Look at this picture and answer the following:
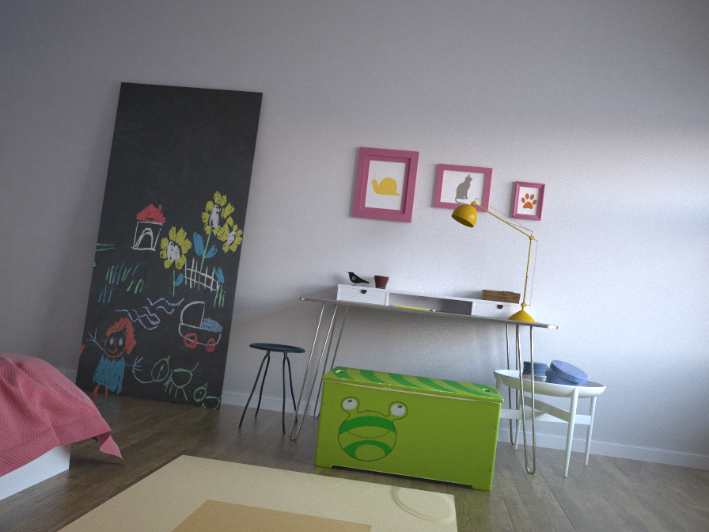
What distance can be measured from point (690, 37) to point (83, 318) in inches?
164

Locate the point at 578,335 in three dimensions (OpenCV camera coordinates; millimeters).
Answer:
(1358, 421, 4261)

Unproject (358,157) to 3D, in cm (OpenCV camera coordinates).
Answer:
(3, -68, 445)

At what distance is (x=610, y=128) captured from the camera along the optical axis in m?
4.31

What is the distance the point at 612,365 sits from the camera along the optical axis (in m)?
4.23

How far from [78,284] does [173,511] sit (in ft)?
8.95

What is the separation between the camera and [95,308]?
4431mm

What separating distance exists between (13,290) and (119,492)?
2.75 metres

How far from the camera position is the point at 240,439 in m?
3.51

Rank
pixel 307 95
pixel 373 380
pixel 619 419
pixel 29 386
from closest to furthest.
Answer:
pixel 29 386, pixel 373 380, pixel 619 419, pixel 307 95

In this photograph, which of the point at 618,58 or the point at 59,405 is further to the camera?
the point at 618,58

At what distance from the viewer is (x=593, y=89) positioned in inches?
170

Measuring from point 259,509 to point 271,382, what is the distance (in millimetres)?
2033

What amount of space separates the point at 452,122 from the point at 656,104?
47.4 inches

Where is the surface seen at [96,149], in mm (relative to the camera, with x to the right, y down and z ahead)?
(-1714, -775, 4670)

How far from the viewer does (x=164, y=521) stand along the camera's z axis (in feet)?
7.25

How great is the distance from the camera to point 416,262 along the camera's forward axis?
173 inches

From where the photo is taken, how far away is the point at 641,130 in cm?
429

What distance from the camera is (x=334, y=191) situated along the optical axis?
448cm

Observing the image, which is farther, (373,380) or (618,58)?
(618,58)

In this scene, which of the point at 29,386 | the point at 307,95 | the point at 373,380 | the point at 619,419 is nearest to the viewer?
the point at 29,386

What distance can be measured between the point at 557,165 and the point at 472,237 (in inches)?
26.3

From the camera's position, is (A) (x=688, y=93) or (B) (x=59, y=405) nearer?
(B) (x=59, y=405)
